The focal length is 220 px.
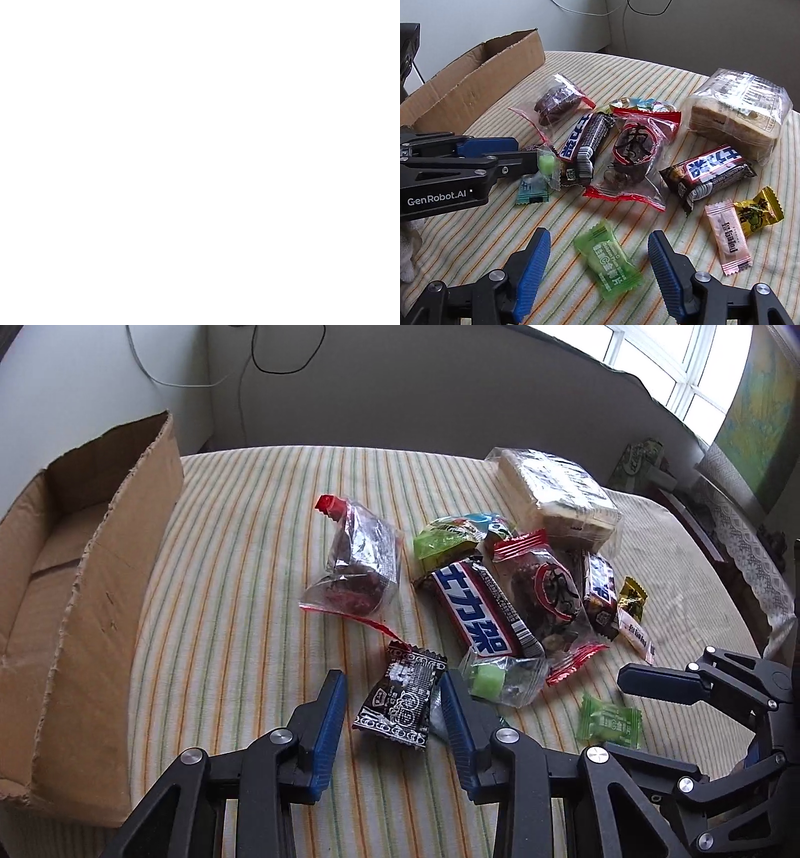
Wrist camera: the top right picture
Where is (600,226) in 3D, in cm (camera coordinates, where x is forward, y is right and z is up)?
(13.4, 0.0, -4.1)

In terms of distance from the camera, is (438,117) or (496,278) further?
(438,117)

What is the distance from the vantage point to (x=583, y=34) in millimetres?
605

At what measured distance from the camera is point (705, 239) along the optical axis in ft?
0.40

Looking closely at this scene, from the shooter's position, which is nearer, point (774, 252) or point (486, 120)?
point (774, 252)

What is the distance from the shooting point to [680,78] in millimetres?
253

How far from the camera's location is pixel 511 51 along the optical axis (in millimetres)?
263

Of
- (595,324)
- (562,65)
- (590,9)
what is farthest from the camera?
(590,9)

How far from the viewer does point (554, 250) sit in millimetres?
130

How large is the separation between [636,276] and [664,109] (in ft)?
0.46

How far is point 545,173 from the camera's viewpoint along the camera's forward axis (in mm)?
156

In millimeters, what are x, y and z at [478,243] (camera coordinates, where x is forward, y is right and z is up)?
(137, -92, -60)

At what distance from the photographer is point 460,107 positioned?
0.22 metres

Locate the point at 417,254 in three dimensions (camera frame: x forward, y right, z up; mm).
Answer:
(132, -167, -80)

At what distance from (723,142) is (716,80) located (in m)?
0.07

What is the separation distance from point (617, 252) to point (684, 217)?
0.05 m

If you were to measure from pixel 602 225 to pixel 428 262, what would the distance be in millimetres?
152

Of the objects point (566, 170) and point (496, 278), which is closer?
point (496, 278)

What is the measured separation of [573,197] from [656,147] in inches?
2.69

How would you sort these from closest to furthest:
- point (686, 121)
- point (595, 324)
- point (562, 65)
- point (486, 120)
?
point (595, 324) → point (686, 121) → point (486, 120) → point (562, 65)

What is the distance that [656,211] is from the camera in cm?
14.1

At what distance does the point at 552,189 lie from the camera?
0.16 meters

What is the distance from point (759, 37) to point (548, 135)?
0.60m
